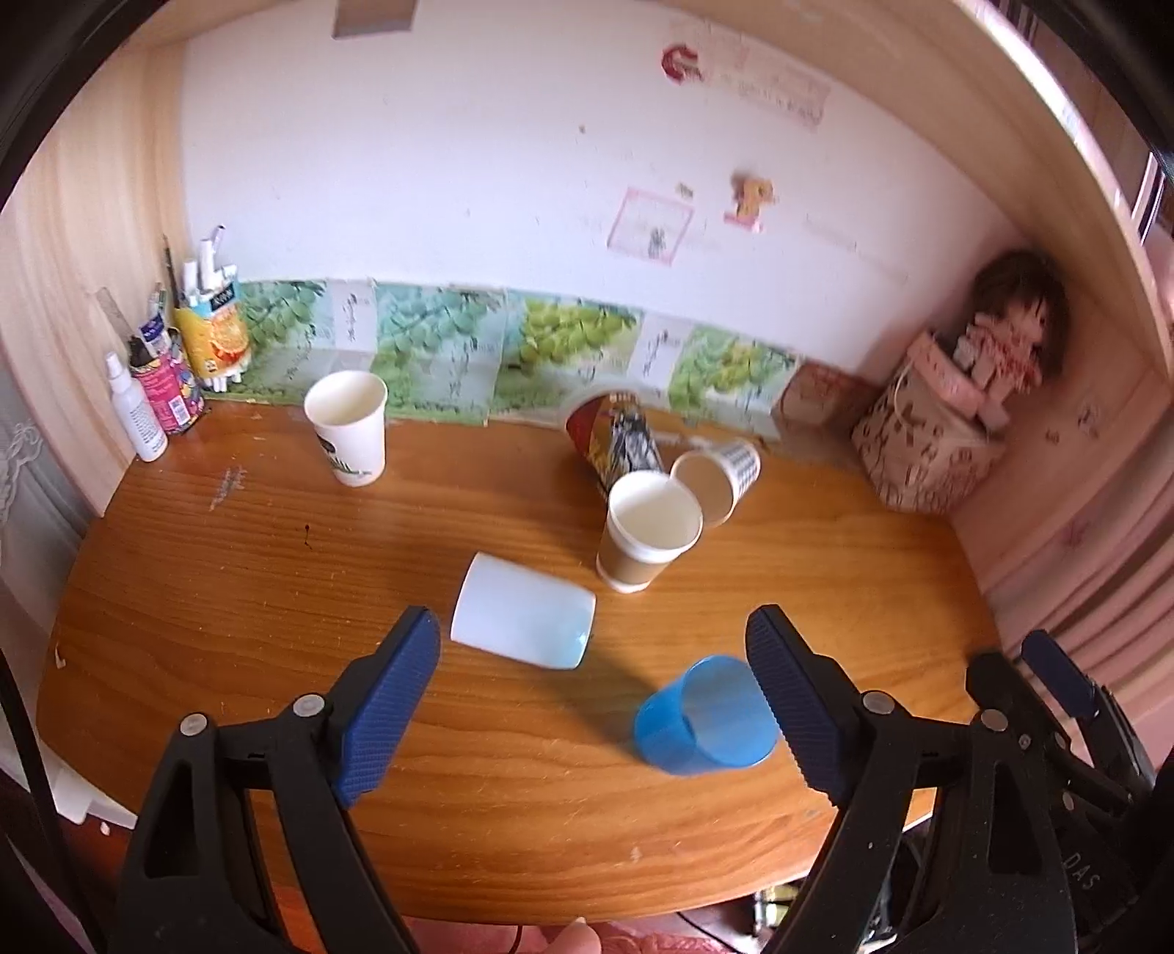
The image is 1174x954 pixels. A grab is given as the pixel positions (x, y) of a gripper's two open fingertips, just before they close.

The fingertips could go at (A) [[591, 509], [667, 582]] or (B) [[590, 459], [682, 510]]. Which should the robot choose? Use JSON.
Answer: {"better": "A", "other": "slips"}

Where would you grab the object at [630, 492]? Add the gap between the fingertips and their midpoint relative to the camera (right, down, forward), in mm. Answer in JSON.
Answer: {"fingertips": [[594, 504], [693, 561]], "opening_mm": 90, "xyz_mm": [43, 33, 352]}

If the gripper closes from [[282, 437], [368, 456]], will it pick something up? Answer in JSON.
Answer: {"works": false, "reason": "slips"}

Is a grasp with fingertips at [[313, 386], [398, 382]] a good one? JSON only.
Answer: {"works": false, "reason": "misses"}

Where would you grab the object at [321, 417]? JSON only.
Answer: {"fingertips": [[302, 435], [398, 410]]}

